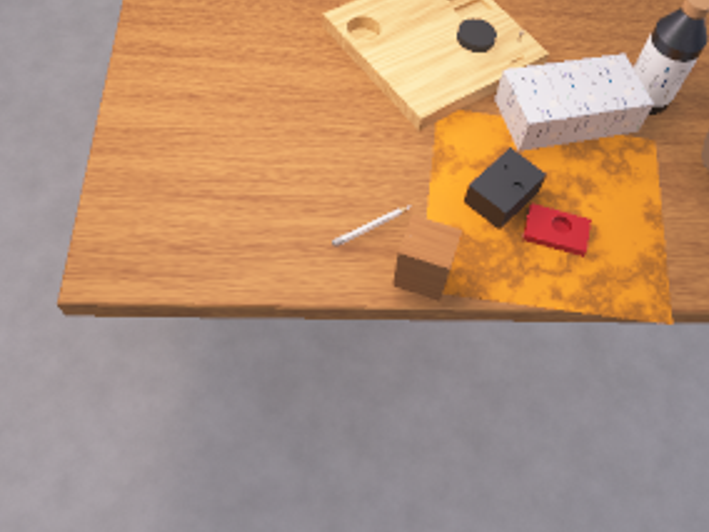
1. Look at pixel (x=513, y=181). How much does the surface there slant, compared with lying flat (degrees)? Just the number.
3
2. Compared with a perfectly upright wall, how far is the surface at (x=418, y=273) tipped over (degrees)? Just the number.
1
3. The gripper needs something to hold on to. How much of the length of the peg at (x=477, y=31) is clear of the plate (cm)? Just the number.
1
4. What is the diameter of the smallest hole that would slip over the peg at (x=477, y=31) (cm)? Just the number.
5
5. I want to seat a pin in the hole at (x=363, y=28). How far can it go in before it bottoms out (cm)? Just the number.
2
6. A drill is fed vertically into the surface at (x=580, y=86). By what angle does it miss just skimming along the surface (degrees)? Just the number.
90
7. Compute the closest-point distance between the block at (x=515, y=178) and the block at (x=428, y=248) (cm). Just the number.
7
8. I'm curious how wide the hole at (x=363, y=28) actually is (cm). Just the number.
4
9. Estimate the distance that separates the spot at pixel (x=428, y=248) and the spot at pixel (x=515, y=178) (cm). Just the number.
17
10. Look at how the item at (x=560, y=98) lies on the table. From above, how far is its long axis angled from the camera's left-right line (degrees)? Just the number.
14
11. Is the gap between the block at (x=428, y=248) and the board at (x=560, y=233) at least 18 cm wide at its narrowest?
nope
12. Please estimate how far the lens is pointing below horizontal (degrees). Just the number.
59
